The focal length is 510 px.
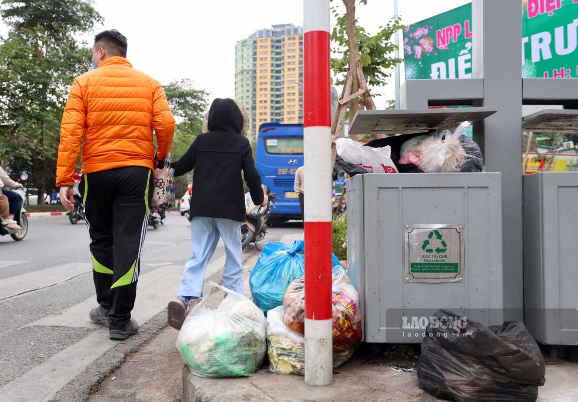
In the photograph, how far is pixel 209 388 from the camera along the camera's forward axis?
242 cm

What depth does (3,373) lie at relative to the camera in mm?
2906

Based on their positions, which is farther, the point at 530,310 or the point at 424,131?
the point at 424,131

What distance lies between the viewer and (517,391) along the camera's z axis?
86.4 inches

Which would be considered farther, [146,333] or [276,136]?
[276,136]

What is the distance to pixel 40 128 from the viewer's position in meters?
23.0

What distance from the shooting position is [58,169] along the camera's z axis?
337 centimetres

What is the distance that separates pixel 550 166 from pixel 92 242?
17.3 meters

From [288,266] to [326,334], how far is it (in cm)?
117

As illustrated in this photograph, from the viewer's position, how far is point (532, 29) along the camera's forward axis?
10125 mm

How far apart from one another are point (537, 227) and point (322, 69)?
1543 mm

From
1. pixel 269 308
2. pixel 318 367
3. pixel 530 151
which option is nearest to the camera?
pixel 318 367

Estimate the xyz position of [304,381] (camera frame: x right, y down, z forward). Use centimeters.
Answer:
(7, 87, 248)

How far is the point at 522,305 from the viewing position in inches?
120

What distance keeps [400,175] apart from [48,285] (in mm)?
4388

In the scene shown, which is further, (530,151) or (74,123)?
(530,151)

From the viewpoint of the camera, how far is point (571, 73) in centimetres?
962

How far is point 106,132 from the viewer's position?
3.52 meters

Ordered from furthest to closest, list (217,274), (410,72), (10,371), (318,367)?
1. (410,72)
2. (217,274)
3. (10,371)
4. (318,367)

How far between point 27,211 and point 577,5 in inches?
877

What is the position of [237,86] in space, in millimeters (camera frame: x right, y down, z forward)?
(-4688, -10358, 46375)

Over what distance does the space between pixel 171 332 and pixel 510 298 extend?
7.89 feet

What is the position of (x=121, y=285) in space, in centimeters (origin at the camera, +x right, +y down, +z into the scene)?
(-115, 58, 350)
